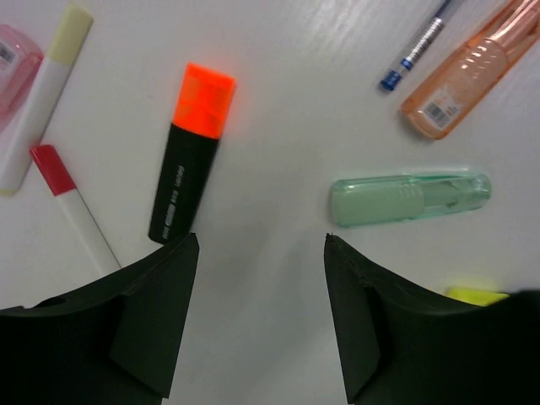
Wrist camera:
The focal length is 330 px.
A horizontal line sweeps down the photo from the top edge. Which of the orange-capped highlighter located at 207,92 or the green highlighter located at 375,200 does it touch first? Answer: the orange-capped highlighter
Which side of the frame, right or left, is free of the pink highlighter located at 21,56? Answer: right
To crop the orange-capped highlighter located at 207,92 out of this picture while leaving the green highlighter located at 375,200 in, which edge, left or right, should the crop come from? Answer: left
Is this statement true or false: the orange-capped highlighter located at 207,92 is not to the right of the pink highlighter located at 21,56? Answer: false
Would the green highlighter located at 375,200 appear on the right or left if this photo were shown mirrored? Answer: left
